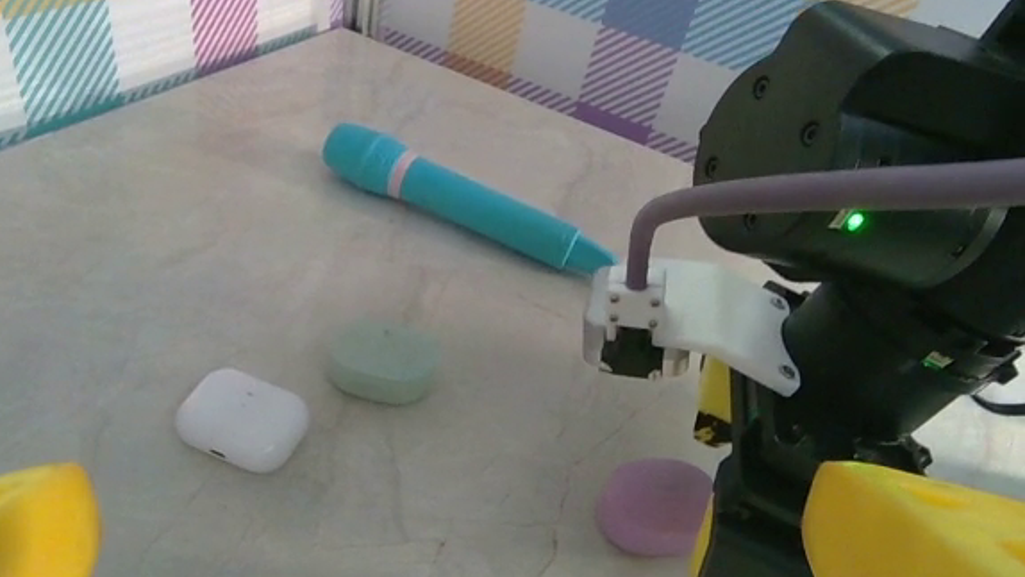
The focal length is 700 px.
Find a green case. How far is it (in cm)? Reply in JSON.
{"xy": [384, 359], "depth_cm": 37.4}
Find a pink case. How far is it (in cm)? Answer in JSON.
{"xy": [656, 501], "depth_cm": 33.3}
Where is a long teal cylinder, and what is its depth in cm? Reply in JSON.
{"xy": [458, 193], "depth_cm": 50.7}
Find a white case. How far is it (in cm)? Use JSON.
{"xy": [240, 418], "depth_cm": 33.4}
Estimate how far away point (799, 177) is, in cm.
15.4
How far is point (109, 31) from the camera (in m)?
0.587
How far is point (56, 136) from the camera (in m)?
0.539
